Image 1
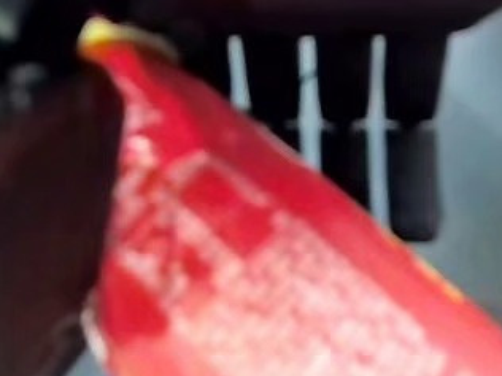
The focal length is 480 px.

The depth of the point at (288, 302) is 8cm.
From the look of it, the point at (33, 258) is 7cm from the camera.
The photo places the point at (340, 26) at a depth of 7cm.
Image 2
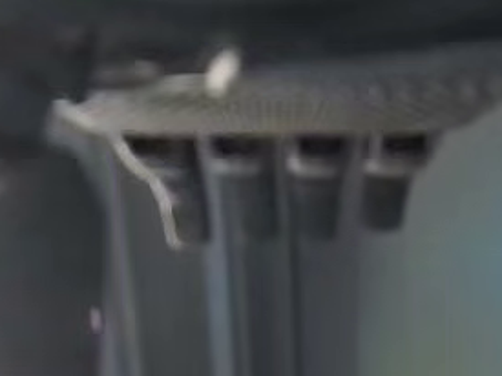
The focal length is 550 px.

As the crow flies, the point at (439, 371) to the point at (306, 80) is 42cm.
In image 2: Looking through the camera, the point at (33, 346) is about 7cm away.
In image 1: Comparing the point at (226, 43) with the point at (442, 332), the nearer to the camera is the point at (442, 332).
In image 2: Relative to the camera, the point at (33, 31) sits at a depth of 6cm.
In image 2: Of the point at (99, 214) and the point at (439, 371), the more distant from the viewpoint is the point at (439, 371).
